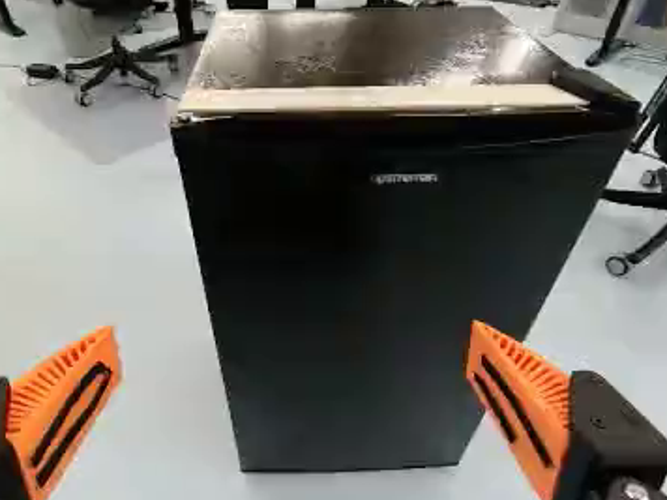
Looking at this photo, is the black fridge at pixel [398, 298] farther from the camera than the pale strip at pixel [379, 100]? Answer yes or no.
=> Yes
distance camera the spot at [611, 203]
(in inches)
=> 69.2 inches
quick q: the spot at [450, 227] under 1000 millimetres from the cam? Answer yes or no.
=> Yes
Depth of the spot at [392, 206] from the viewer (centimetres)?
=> 50.6 centimetres
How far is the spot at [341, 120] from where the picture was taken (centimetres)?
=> 45.2 centimetres
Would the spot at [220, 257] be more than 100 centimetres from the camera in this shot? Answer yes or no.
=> No
